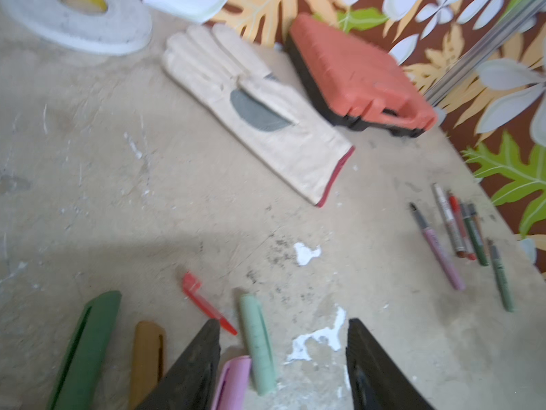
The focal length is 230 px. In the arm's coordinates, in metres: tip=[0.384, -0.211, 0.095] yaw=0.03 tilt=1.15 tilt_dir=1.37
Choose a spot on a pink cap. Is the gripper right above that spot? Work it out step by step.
Pink cap: at (234, 379)
Where the gripper would land: (230, 350)
Gap right in the picture ≈ 0.003 m
Gap up in the picture ≈ -0.014 m
Picture right, in the arm's axes = (cos(yaw), sin(yaw)) = (cos(0.03), sin(0.03)) = (1.000, 0.030)
Picture up, in the arm's axes = (-sin(yaw), cos(yaw)) = (-0.030, 1.000)
Move = gap right · picture right + gap up · picture up = 0.003 · (1.000, 0.030) + (-0.014) · (-0.030, 1.000) = (0.003, -0.014) m
Goal = tip + move = (0.384, -0.211) + (0.003, -0.014) = (0.387, -0.225) m
Length of the move = √(0.003² + (-0.014)²) = 0.014 m
Lined up (within 0.02 m)? 0.014 < 0.02, so yes
